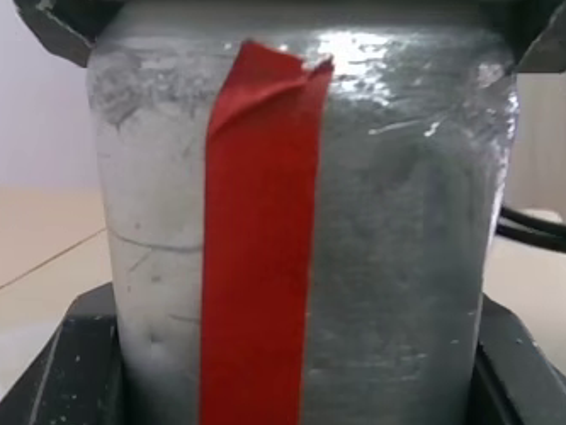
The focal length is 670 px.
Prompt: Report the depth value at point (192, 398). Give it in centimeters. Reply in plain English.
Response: Looking through the camera, point (192, 398) is about 6.5 centimeters away.

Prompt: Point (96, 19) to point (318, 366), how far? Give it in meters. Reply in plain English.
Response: Taking depth into account, point (96, 19) and point (318, 366) are 0.041 meters apart.

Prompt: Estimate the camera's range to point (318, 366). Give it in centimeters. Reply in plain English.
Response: From the lens, point (318, 366) is about 6.2 centimeters away.

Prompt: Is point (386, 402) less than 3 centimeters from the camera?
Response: no

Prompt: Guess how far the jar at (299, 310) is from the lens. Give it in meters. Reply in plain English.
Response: The depth of the jar at (299, 310) is 0.060 meters.

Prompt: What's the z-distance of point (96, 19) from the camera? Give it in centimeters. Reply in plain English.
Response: Point (96, 19) sits 6.8 centimeters from the camera.

